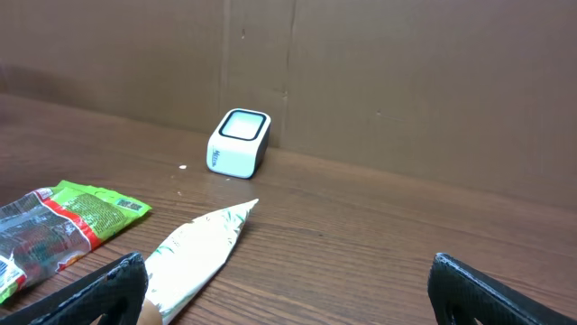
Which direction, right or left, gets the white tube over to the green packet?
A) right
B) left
B

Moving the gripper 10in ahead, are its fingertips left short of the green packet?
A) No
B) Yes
A

